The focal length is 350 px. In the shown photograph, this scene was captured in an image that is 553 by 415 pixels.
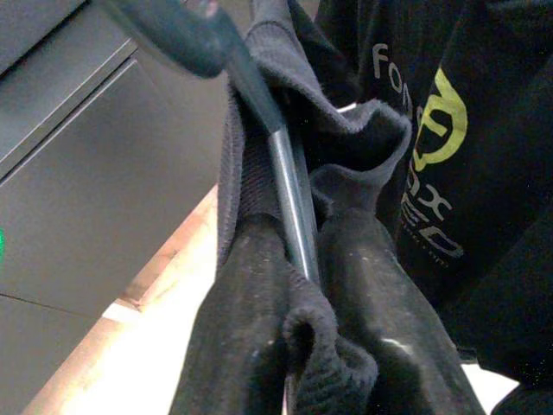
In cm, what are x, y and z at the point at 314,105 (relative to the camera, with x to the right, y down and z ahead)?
(0.8, -2.5, 8.8)

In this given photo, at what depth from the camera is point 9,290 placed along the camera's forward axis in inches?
19.55

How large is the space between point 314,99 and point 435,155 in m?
0.170

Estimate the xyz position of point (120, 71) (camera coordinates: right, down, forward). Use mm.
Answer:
(-220, -180, 472)

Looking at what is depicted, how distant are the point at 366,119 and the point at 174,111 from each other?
0.532m

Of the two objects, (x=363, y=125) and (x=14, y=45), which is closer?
(x=363, y=125)

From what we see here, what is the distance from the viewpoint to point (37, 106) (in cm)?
45.0

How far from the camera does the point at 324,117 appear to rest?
90 millimetres

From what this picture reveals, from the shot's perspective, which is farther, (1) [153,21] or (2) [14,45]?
(2) [14,45]

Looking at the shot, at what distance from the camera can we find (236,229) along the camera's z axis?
3.21 inches

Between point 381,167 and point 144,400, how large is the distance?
91.7 centimetres

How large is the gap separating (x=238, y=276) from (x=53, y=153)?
19.40 inches

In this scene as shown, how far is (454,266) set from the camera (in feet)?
0.877

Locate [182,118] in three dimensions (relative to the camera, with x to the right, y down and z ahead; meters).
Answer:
(-0.167, -0.143, 0.586)

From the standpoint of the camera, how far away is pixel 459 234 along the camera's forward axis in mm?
246

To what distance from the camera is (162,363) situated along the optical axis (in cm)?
83.5

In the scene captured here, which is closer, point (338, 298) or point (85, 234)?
point (338, 298)

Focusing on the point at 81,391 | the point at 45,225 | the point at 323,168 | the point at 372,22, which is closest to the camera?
the point at 323,168

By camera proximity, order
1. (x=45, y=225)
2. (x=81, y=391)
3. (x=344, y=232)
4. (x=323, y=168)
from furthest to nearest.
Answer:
(x=81, y=391) → (x=45, y=225) → (x=323, y=168) → (x=344, y=232)

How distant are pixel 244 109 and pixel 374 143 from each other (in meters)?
0.038

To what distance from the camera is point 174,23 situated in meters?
0.065

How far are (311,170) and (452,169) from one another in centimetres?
15.2

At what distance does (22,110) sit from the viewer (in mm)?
454
